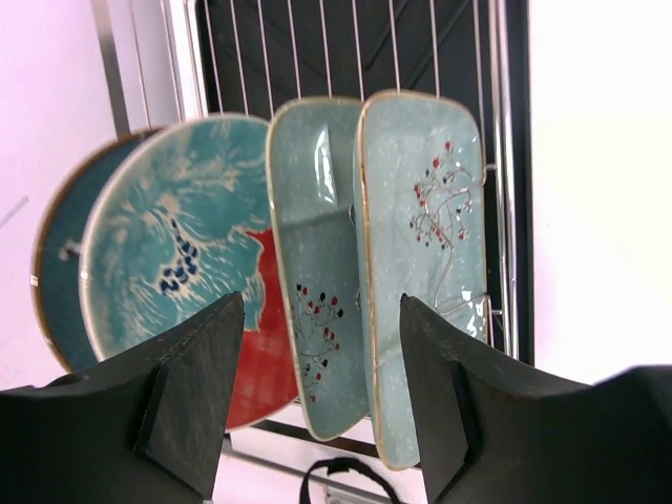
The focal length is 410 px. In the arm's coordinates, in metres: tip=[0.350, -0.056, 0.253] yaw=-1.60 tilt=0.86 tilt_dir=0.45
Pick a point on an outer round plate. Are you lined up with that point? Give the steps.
Outer round plate: at (53, 285)
Where the gripper would land if it went straight down: (422, 257)
Gap right in the image ~ -0.191 m
Gap up in the image ~ -0.013 m
Image right, in the arm's axes = (cos(yaw), sin(yaw)) = (cos(-1.60), sin(-1.60)) = (-0.029, -1.000)
Image up, in the arm's axes = (-sin(yaw), cos(yaw)) = (1.000, -0.029)
Move = gap right * image right + gap up * image up = -0.191 * (-0.029, -1.000) + (-0.013) * (1.000, -0.029) = (-0.007, 0.191) m
Target = tip + move = (0.350, -0.056) + (-0.007, 0.191) = (0.343, 0.135) m
Length of the move = sqrt((-0.007)**2 + 0.191**2) = 0.191 m
Lined up (within 0.02 m)? 0.191 >= 0.02, so no
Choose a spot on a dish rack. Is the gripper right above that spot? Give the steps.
Dish rack: at (347, 63)
Where the gripper would land if it went straight down: (422, 257)
Gap right in the image ~ -0.095 m
Gap up in the image ~ 0.155 m
Image right, in the arm's axes = (cos(yaw), sin(yaw)) = (cos(-1.60), sin(-1.60)) = (-0.029, -1.000)
Image up, in the arm's axes = (-sin(yaw), cos(yaw)) = (1.000, -0.029)
Move = gap right * image right + gap up * image up = -0.095 * (-0.029, -1.000) + 0.155 * (1.000, -0.029) = (0.158, 0.091) m
Target = tip + move = (0.350, -0.056) + (0.158, 0.091) = (0.508, 0.035) m
Length of the move = sqrt(0.158**2 + 0.091**2) = 0.182 m
Lined up (within 0.02 m)? 0.182 >= 0.02, so no
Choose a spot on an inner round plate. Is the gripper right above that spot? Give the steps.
Inner round plate: at (180, 242)
Where the gripper would land if it went straight down: (422, 257)
Gap right in the image ~ -0.140 m
Gap up in the image ~ 0.011 m
Image right, in the arm's axes = (cos(yaw), sin(yaw)) = (cos(-1.60), sin(-1.60)) = (-0.029, -1.000)
Image up, in the arm's axes = (-sin(yaw), cos(yaw)) = (1.000, -0.029)
Move = gap right * image right + gap up * image up = -0.140 * (-0.029, -1.000) + 0.011 * (1.000, -0.029) = (0.015, 0.140) m
Target = tip + move = (0.350, -0.056) + (0.015, 0.140) = (0.365, 0.084) m
Length of the move = sqrt(0.015**2 + 0.140**2) = 0.141 m
Lined up (within 0.02 m)? 0.141 >= 0.02, so no
